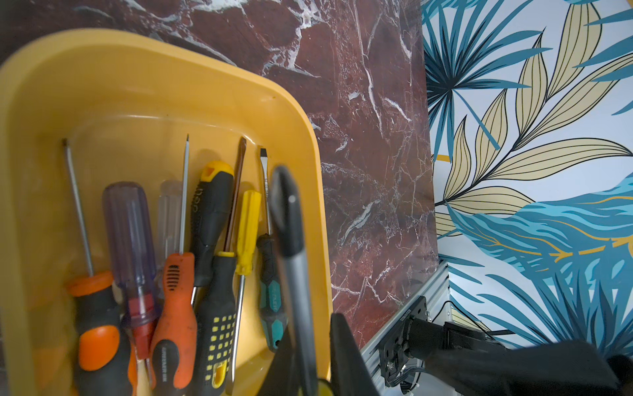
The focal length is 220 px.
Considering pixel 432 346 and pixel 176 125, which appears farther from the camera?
pixel 432 346

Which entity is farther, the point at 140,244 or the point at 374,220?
the point at 374,220

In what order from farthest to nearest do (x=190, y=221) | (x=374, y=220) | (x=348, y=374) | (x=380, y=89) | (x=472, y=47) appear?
(x=472, y=47) → (x=380, y=89) → (x=374, y=220) → (x=190, y=221) → (x=348, y=374)

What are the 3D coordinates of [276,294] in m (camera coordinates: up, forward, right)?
(-0.080, 0.196, -0.034)

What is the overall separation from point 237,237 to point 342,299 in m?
0.187

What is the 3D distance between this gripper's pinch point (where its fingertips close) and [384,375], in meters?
0.362

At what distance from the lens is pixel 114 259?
13.0 cm

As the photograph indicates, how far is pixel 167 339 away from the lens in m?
0.134

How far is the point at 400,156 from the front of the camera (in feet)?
1.533

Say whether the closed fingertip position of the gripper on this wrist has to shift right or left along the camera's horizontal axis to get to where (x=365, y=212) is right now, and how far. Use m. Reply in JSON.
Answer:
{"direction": "right", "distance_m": 0.080}

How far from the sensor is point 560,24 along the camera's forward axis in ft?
1.538

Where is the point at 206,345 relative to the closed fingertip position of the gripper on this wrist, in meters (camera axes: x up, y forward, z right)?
(-0.046, 0.058, -0.076)

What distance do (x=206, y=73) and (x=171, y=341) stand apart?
6.00 inches

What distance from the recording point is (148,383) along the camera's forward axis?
0.151 m

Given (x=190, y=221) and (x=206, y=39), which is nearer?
(x=190, y=221)

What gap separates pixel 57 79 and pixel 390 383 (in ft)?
1.609

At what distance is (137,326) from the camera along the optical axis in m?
0.136

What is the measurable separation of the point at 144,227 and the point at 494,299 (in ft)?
2.561

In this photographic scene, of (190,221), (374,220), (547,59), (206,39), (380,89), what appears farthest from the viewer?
(547,59)

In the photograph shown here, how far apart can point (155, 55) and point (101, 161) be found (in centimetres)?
7.4

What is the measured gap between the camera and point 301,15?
272 mm

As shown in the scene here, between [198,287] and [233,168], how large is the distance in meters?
0.094

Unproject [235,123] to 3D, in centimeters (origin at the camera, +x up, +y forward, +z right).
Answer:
(6.0, 19.4, -7.0)

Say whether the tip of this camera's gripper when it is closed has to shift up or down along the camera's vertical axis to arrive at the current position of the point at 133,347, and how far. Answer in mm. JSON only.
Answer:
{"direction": "down", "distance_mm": 36}

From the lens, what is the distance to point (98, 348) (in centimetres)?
12.0

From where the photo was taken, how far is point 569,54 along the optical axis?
0.463 meters

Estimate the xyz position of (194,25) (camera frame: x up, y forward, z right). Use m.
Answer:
(0.134, 0.184, -0.101)
